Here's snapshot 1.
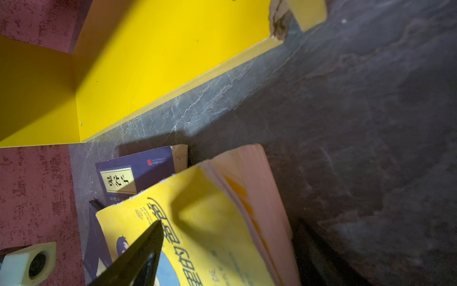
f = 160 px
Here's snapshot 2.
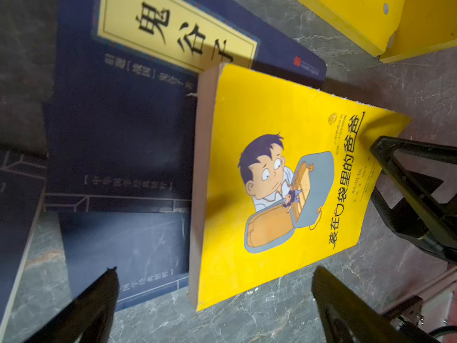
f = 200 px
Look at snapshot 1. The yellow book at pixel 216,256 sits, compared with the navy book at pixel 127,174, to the right in the photo.
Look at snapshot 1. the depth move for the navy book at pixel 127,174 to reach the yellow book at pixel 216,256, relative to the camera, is closer
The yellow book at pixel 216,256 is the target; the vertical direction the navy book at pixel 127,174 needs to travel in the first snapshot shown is down.
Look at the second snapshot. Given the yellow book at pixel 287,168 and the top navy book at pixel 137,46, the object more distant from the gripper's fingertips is the top navy book.
